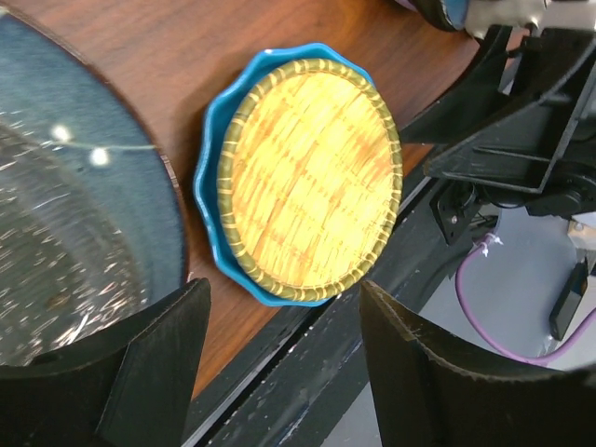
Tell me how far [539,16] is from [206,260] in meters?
0.387

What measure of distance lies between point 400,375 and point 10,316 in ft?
0.524

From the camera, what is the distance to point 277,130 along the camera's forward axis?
0.250m

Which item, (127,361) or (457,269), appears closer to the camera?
(127,361)

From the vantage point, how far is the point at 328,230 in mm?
296

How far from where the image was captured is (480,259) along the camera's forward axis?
1.650 ft

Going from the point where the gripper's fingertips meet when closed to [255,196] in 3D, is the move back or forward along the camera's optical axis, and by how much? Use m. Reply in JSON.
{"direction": "forward", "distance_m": 0.096}

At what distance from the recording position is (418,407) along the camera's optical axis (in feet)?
0.250

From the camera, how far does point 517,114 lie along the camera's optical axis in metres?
0.236

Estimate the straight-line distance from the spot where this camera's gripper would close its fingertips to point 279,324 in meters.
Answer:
0.169

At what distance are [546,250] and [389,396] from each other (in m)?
0.703

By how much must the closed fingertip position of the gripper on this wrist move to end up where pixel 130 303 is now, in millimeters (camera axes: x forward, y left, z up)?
(27, 76, -13)

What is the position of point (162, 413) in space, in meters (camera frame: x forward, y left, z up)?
(0.097, 0.038, -0.050)

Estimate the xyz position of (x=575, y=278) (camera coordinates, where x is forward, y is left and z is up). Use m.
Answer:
(0.766, -0.579, -0.112)

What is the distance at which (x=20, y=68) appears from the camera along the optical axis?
138 millimetres

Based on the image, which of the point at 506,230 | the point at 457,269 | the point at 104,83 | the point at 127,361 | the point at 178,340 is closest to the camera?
the point at 127,361

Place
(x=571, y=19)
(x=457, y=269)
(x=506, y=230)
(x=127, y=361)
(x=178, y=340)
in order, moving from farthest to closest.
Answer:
1. (x=506, y=230)
2. (x=457, y=269)
3. (x=571, y=19)
4. (x=178, y=340)
5. (x=127, y=361)

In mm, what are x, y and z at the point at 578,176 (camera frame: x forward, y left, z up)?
(338, -259, 47)

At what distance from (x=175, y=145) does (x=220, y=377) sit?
175 mm

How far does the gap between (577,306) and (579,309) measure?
1.8 cm

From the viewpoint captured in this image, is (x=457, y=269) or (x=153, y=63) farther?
(x=457, y=269)

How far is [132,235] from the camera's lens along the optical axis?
6.80 inches

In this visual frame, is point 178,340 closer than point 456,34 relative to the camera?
Yes

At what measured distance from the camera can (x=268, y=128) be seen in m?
0.243

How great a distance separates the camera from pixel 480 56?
0.302 metres

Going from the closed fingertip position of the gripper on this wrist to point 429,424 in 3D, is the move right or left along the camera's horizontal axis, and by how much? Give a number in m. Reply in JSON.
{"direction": "right", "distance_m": 0.033}

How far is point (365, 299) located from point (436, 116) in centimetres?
24.0
